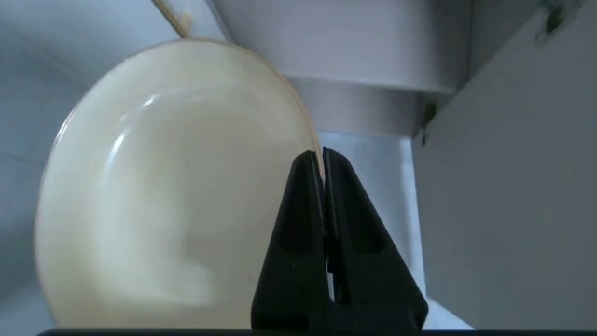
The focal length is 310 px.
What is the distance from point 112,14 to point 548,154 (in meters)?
0.501

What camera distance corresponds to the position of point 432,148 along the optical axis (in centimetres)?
61.2

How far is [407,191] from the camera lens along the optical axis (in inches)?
34.55

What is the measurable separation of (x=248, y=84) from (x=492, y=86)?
33.6cm

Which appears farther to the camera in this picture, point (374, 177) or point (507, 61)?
point (374, 177)

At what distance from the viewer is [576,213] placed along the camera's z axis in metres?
0.254

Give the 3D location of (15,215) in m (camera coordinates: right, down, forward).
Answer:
(-0.591, 0.103, 0.635)

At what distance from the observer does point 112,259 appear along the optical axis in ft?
0.569

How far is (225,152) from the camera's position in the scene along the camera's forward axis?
180mm

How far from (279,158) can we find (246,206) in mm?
34

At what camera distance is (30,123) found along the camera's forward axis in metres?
0.625

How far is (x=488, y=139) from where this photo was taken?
15.24 inches

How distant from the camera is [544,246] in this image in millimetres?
298

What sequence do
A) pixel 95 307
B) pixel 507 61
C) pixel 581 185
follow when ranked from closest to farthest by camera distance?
1. pixel 95 307
2. pixel 581 185
3. pixel 507 61

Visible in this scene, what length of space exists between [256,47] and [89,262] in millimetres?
493

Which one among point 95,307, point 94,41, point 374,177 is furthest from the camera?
point 374,177

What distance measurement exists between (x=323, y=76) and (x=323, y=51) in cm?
4.9

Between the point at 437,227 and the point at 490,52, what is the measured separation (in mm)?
353

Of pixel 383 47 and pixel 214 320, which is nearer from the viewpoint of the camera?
pixel 214 320

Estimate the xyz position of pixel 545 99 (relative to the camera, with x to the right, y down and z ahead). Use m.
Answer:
(0.226, -0.061, 0.277)

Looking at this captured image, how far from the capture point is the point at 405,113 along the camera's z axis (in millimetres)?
789

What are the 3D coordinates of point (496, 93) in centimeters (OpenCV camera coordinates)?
(23.7, -8.6, 36.2)

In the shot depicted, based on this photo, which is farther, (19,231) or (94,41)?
(19,231)
